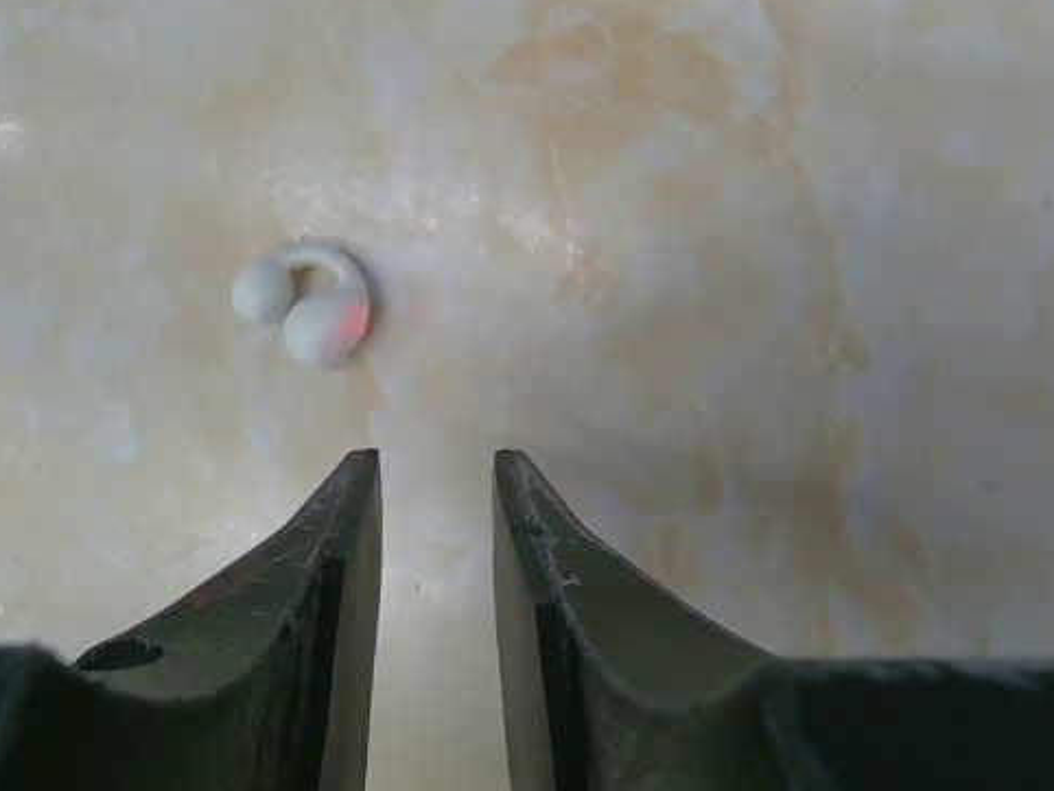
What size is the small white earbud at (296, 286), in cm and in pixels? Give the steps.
Physical size ≈ 2.6 cm
Endpoints: (258, 257), (362, 337)
Apparent size = √((362 − 258)² + (337 − 257)²) = 131 px
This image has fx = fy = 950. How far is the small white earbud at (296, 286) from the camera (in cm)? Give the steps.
Distance = focal length × physical size ÷ apparent size = 950 × 2.6 ÷ 131 = 18.9 cm
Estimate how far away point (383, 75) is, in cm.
18.8
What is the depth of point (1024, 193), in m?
0.165
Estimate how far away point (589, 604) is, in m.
0.089
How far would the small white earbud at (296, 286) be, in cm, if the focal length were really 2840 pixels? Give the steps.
Distance = focal length × physical size ÷ apparent size = 2840 × 2.6 ÷ 131 = 56.4 cm
